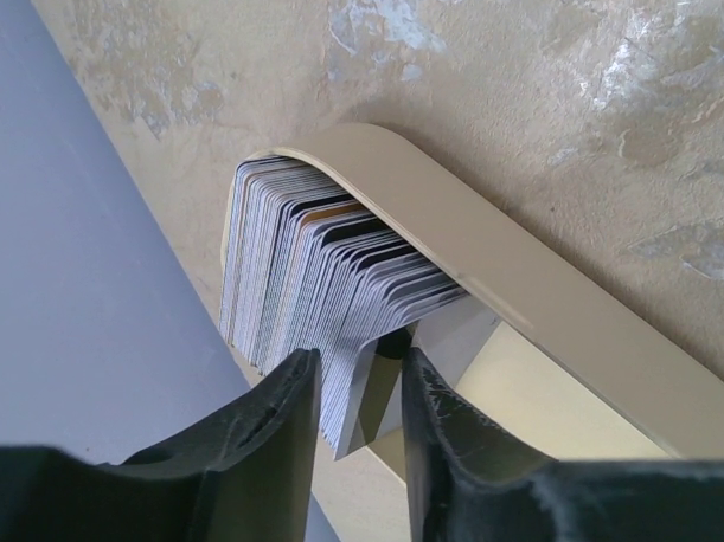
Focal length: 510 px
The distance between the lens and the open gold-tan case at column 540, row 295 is 129 mm.
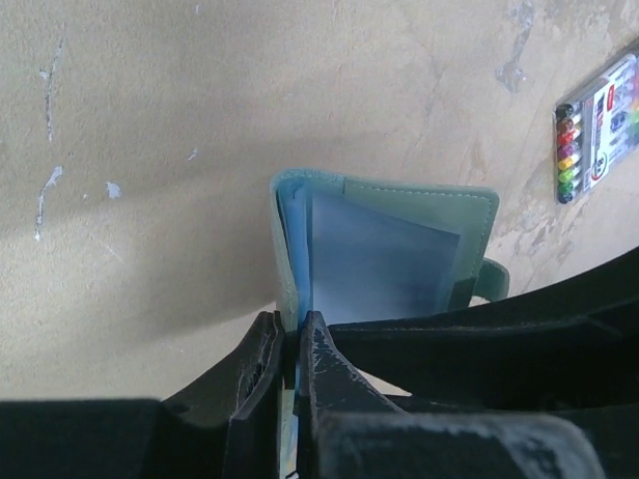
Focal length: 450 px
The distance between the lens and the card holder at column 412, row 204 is 170 mm.
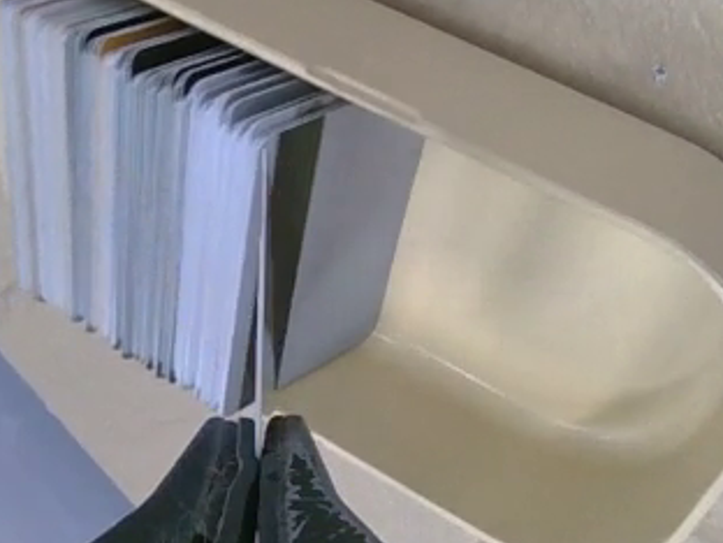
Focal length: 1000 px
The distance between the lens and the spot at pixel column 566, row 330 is 252 mm.
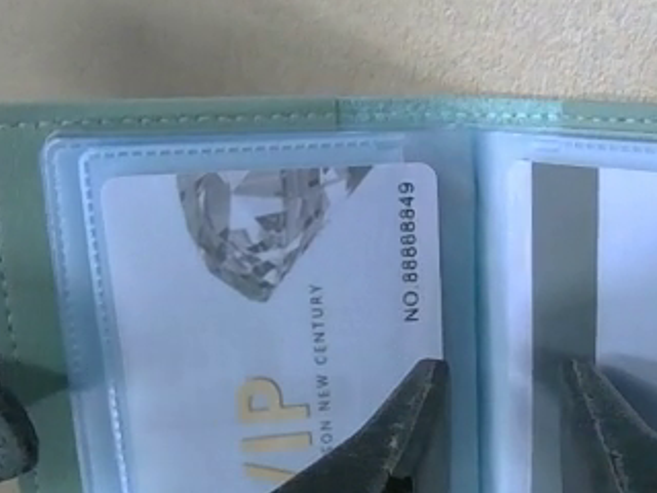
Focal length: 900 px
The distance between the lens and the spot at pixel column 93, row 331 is 152 mm.
